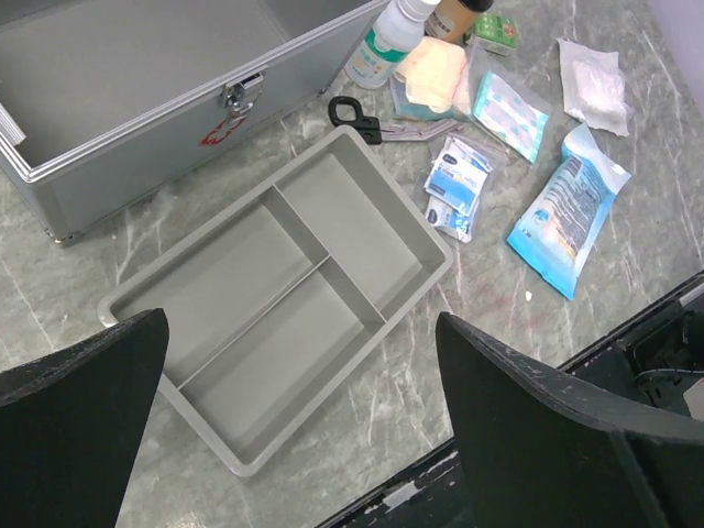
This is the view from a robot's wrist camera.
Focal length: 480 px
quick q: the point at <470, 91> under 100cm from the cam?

yes

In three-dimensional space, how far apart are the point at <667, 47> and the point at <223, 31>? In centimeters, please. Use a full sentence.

The straight-line distance between the point at <667, 47> and the point at <223, 31> is 62.3cm.

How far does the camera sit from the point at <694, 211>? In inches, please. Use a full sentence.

From the viewpoint of this photo, the point at <694, 211> is 24.4in away.

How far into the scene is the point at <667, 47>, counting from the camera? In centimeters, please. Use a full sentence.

In camera coordinates, the point at <667, 47> has a depth of 68.1cm.

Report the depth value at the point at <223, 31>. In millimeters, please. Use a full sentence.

The point at <223, 31> has a depth from the camera of 386mm.

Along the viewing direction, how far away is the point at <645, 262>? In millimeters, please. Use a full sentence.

The z-distance from the camera to the point at <645, 262> is 555mm.

